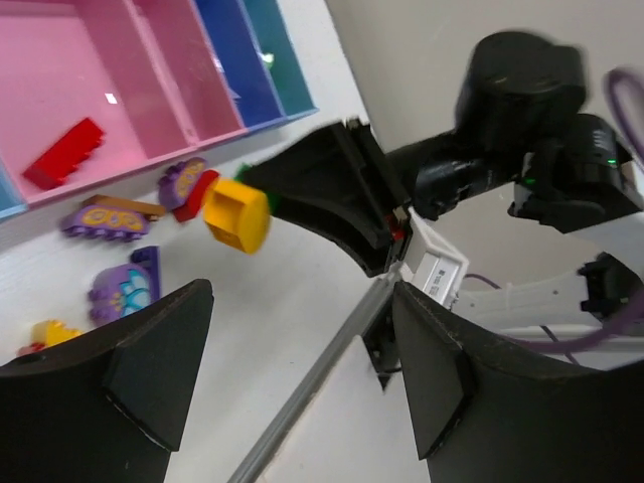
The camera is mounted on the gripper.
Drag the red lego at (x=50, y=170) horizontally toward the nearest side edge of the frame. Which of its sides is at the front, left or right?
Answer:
Left
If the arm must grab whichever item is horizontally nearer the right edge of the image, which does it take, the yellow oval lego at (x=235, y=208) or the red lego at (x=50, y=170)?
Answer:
The yellow oval lego
